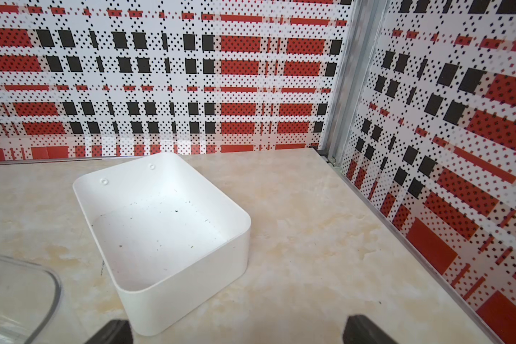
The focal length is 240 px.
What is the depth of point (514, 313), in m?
0.247
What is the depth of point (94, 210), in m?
0.305
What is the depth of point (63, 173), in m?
0.395
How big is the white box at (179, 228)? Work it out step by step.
Real span ≈ 15.4 cm
Opposite edges: (104, 261), (236, 204)
Span in the image = √((236 − 104)² + (261 − 204)²) = 144 px
